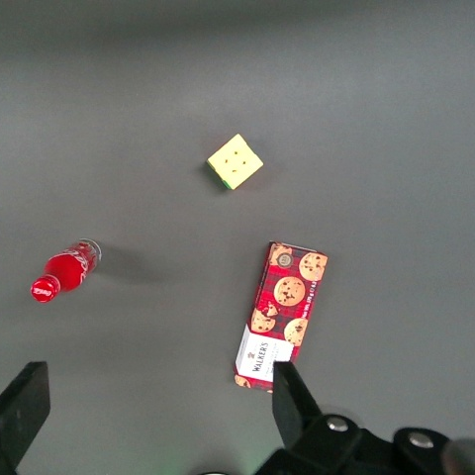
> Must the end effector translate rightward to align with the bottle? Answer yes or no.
no
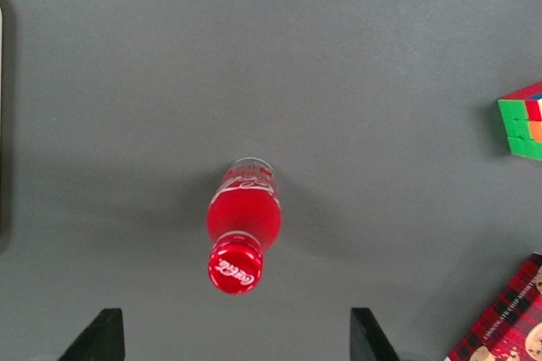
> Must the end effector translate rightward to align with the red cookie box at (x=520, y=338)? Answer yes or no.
yes
